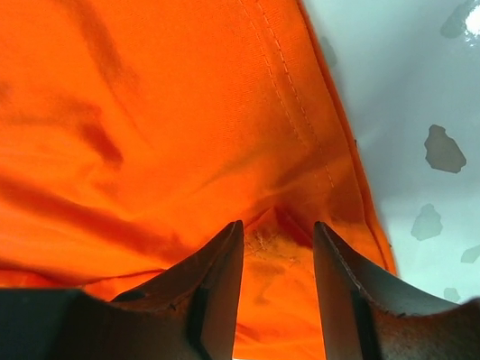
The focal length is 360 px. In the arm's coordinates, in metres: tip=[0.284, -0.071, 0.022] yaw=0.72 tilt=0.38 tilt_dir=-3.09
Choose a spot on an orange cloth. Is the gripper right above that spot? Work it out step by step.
Orange cloth: pixel (163, 108)
Spot straight below the gripper: (286, 210)
Offset right in the image ≈ -0.052 m
Offset up in the image ≈ 0.043 m
Image right, in the arm's axes = (cos(yaw), sin(yaw)) = (cos(0.72), sin(0.72)) = (0.752, 0.659)
Image up, in the arm's axes = (-sin(yaw), cos(yaw)) = (-0.659, 0.752)
Move = offset right × image right + offset up × image up = -0.052 × (0.752, 0.659) + 0.043 × (-0.659, 0.752) = (-0.067, -0.002) m
Target = tip + move = (0.284, -0.071) + (-0.067, -0.002) = (0.217, -0.073) m
Length of the move = √((-0.067)² + (-0.002)²) = 0.067 m
Lined up (within 0.02 m)? 0.067 ≥ 0.02, so no
